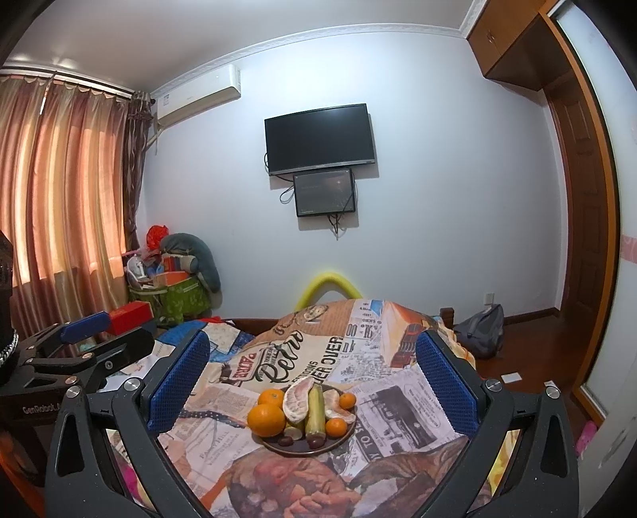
Input: I'm trying to figure out if the cloth-covered table at [402, 403] or the dark round plate at [297, 448] is closer to the camera. Which?
Output: the dark round plate
Input: Can you tell me which is farther away, the spot at pixel [306, 458] or the green sugarcane stick at [315, 411]?
Output: the green sugarcane stick at [315, 411]
Input: Say the depth of the spot at pixel [354, 352]. Use centimetres.
Output: about 68.4 cm
Input: Range to the spot at pixel [487, 337] (centimetres)?
Output: about 119.5 cm
Input: how far away is the spot at pixel [308, 299] from the camera in this shot
Use centimetres.
Output: about 177.6 cm
